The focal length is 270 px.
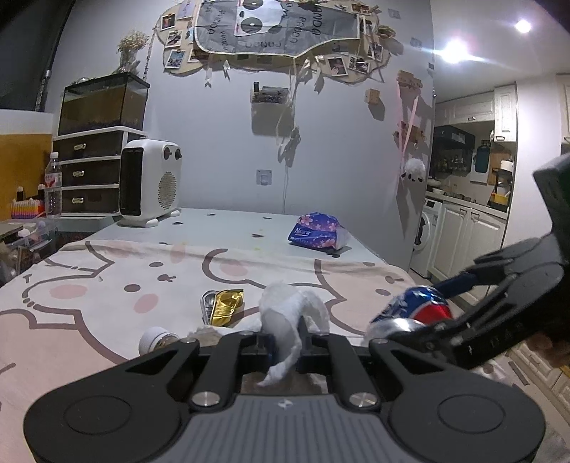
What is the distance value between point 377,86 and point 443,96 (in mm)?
2045

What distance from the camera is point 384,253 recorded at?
1072 mm

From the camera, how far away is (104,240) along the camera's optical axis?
0.45m

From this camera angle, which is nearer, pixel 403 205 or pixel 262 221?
pixel 262 221

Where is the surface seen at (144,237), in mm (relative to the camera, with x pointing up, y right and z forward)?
(53, -325, 558)

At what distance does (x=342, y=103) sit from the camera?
0.85 meters

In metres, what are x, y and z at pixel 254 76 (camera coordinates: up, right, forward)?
(0.676, -0.110, 0.800)

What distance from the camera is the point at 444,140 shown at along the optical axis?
2.35m

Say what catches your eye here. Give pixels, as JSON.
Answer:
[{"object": "white tissue", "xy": [288, 321]}]

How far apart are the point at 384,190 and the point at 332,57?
22.58 inches

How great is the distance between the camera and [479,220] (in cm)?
175.0

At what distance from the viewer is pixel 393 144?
91.2 centimetres

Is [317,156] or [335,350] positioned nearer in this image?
[335,350]

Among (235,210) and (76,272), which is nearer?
(76,272)

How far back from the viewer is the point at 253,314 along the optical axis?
0.31 metres

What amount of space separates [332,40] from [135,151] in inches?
32.12

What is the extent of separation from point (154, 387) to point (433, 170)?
12.255ft

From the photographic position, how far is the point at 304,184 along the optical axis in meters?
0.96
